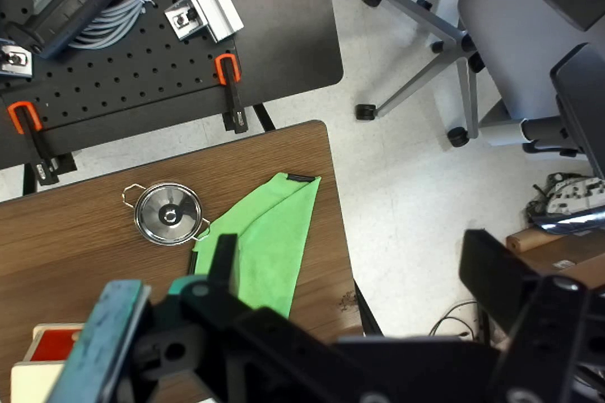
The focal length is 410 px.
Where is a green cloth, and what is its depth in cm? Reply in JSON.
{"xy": [268, 217], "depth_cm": 69.0}
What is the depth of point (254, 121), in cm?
121.0
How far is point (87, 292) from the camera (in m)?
0.659
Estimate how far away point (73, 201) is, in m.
0.619
